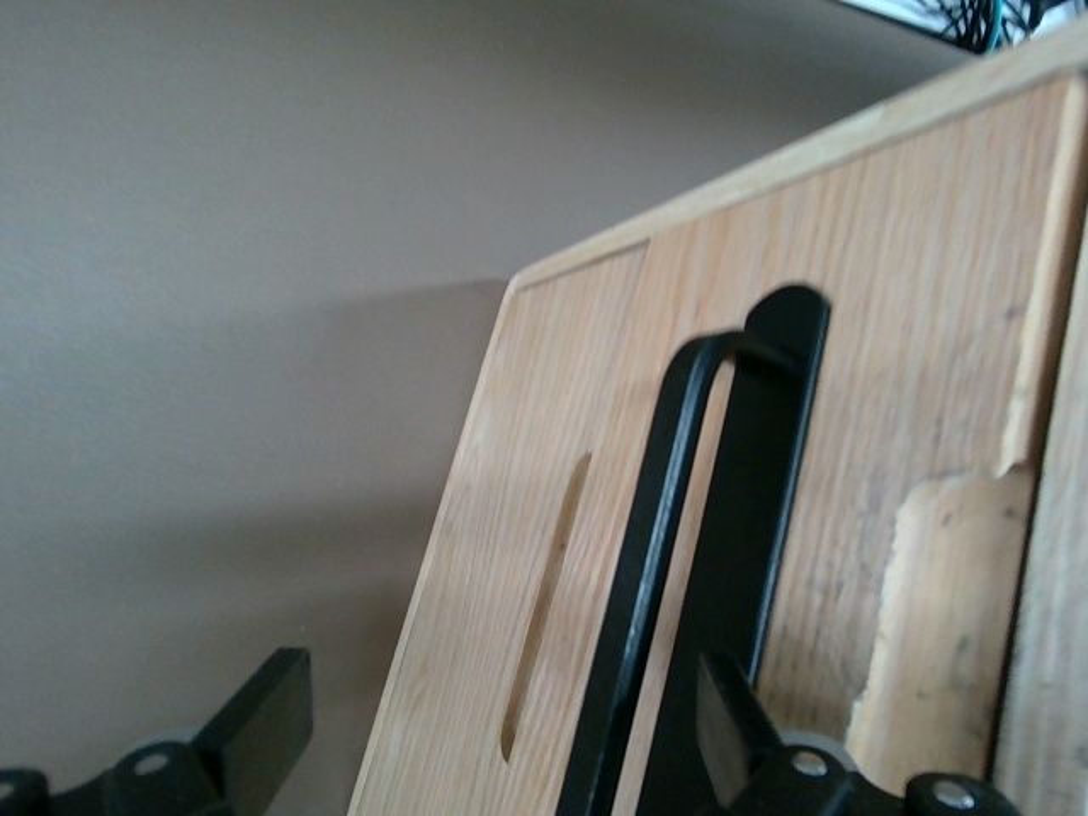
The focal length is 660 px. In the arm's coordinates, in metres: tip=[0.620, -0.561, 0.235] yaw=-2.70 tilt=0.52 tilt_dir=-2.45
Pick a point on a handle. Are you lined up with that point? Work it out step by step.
Handle: pixel (776, 352)
Going straight down, the gripper lands at: (321, 495)
Gap right in the picture ≈ 0.064 m
Gap up in the picture ≈ 0.067 m
Picture right, in the arm's axes = (cos(yaw), sin(yaw)) = (cos(-2.70), sin(-2.70)) = (-0.904, -0.427)
Picture up, in the arm's axes = (-sin(yaw), cos(yaw)) = (0.427, -0.904)
Move = gap right × picture right + gap up × picture up = 0.064 × (-0.904, -0.427) + 0.067 × (0.427, -0.904) = (-0.029, -0.088) m
New position = tip + move = (0.620, -0.561) + (-0.029, -0.088) = (0.591, -0.649) m
Distance to move = √((-0.029)² + (-0.088)²) = 0.093 m
Lined up (within 0.02 m)? 0.093 ≥ 0.02, so no
